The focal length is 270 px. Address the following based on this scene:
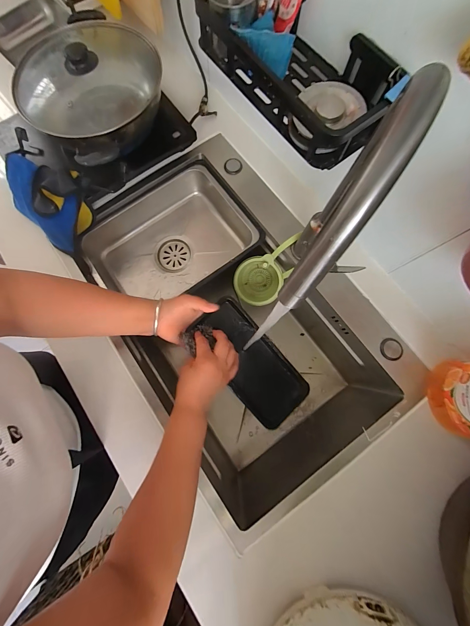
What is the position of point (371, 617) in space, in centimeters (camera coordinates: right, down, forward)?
(16.6, 37.4, 37.9)

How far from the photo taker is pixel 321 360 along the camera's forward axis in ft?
2.272

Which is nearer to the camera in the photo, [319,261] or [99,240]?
[319,261]

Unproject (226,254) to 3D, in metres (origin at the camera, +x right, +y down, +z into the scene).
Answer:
(-0.024, -0.140, 0.612)

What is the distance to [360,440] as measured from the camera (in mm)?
488

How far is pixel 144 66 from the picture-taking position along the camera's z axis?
0.468 m

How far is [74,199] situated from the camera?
45.6 centimetres

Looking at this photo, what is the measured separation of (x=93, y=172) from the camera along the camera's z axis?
0.476m

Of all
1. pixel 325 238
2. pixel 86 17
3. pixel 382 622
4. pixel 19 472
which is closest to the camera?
pixel 325 238

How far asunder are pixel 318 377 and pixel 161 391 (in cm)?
38.5

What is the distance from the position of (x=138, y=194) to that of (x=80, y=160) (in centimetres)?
15.0

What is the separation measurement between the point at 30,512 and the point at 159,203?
561 mm

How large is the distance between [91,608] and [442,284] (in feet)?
2.045

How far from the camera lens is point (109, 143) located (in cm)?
44.1

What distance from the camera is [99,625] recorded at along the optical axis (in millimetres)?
236

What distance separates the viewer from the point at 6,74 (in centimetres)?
107.8

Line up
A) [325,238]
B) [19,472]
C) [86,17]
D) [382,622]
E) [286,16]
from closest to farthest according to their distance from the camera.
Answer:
1. [325,238]
2. [19,472]
3. [286,16]
4. [382,622]
5. [86,17]

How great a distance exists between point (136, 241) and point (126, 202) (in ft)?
0.358

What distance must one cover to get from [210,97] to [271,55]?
0.322 metres

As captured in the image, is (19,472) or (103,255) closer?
(19,472)

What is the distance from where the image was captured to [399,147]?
14.9 cm

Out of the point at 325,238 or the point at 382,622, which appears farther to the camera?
the point at 382,622

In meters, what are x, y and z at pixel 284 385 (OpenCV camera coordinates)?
(0.093, 0.137, 0.548)
